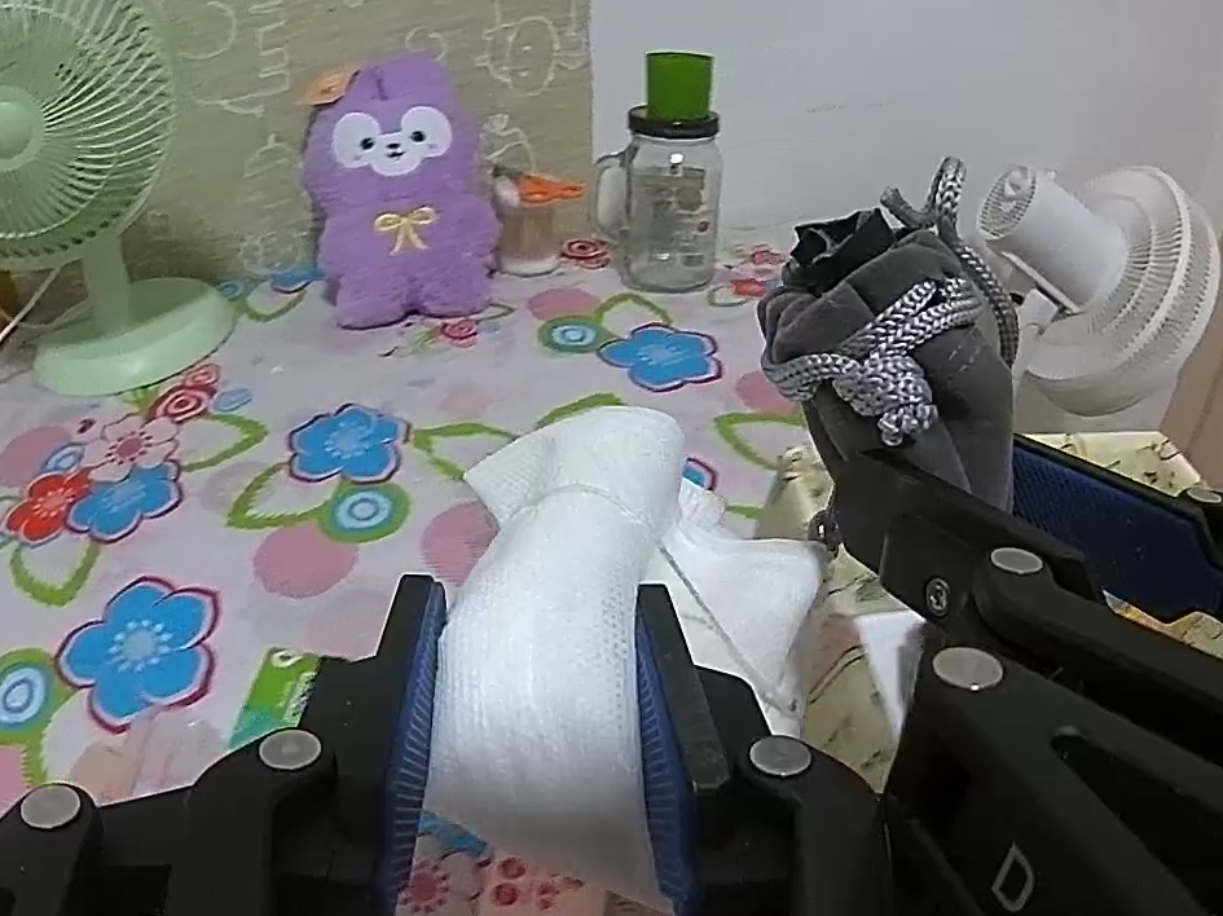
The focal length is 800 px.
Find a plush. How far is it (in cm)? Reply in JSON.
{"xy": [403, 192], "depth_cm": 57.4}
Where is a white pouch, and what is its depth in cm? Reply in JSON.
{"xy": [558, 657], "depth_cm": 10.4}
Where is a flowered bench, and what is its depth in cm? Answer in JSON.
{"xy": [209, 515], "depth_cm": 41.2}
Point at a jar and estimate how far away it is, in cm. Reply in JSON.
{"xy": [674, 205], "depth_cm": 59.8}
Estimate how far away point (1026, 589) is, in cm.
7.4
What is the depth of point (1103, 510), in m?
0.110
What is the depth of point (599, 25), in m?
0.653
